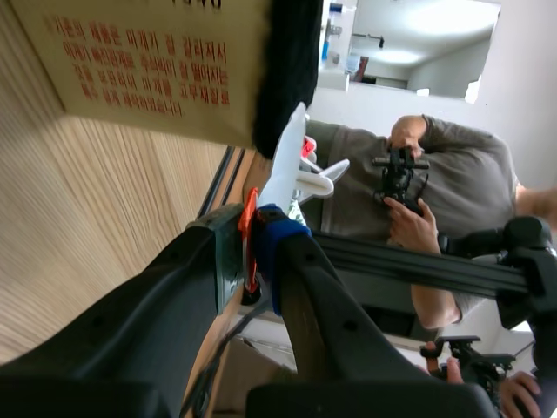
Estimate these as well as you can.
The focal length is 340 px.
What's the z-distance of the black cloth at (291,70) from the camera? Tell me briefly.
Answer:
It's roughly 0.12 meters from the lens.
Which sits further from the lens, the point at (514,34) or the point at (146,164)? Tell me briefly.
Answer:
My answer is the point at (514,34).
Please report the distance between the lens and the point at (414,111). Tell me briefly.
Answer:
Looks like 2.40 meters.
